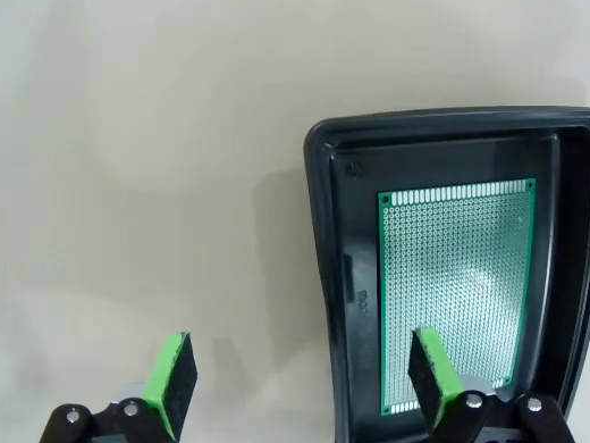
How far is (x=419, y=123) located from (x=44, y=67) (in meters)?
0.15

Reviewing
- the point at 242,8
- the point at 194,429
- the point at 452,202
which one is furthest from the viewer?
the point at 194,429

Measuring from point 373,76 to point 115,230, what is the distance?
0.414 feet

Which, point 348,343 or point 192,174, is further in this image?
point 348,343

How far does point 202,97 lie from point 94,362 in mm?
139

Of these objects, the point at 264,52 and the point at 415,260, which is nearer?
the point at 264,52

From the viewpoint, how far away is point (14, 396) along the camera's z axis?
7.26 inches

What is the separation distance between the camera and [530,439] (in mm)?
81

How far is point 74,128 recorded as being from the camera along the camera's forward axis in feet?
0.50

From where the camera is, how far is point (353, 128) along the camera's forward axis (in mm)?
131

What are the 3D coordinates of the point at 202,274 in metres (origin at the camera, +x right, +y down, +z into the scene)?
(-0.040, 0.023, 0.173)

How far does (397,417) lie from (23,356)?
206mm

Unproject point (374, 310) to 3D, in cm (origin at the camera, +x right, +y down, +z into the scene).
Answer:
(3.6, 4.1, 18.1)

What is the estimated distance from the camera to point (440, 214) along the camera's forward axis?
0.565 ft

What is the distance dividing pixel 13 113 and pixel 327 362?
0.615 ft

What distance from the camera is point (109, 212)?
16.2cm

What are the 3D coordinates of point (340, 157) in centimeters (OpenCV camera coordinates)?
(1.8, -2.6, 16.2)

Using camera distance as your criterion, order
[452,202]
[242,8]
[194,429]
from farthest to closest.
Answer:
[194,429], [452,202], [242,8]

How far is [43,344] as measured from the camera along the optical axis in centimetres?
17.6

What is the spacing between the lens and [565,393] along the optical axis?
179mm

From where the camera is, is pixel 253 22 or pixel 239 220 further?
pixel 239 220

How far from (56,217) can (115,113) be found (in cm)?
5.5

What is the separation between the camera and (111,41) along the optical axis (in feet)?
0.47
